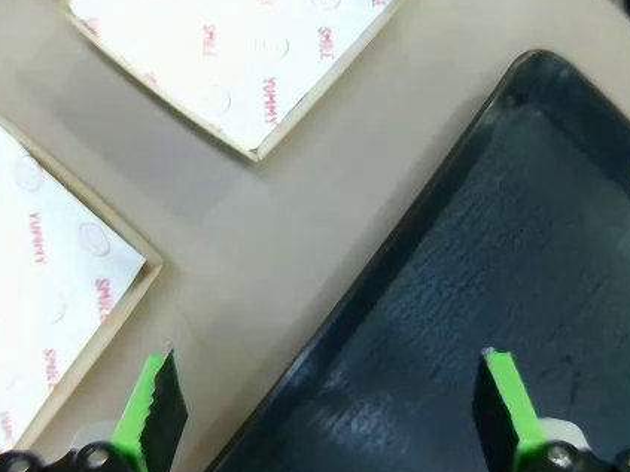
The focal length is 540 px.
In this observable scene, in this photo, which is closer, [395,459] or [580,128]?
[395,459]

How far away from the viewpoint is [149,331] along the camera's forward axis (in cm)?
24.2

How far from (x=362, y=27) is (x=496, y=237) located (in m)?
0.132

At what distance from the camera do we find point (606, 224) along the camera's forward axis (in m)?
0.283

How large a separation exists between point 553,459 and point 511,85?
21.8cm

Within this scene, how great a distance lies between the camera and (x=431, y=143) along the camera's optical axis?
0.271 metres

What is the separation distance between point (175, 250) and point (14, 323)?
88 millimetres

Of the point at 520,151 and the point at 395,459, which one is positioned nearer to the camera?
the point at 395,459

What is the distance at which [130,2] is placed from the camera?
10.15 inches

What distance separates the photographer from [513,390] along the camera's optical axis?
0.114 m

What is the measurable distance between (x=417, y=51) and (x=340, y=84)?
4.9cm

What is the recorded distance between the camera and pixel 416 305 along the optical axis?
0.258 m

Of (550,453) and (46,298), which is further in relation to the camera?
(46,298)

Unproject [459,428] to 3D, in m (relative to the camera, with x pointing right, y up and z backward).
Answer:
(0.072, -0.097, -0.253)

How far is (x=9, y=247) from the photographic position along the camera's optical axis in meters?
0.231

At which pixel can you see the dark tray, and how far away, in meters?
[554, 252], 0.274 meters

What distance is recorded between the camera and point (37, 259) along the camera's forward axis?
0.233 meters

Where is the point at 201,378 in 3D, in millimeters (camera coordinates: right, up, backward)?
(-53, -67, -242)
